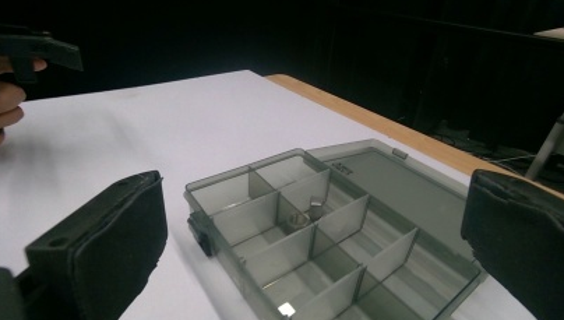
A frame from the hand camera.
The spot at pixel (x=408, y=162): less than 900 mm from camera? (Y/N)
Y.
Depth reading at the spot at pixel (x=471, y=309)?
216 mm.
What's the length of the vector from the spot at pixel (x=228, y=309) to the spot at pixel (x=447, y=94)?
1820 mm.
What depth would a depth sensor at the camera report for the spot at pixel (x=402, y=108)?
1558 mm.
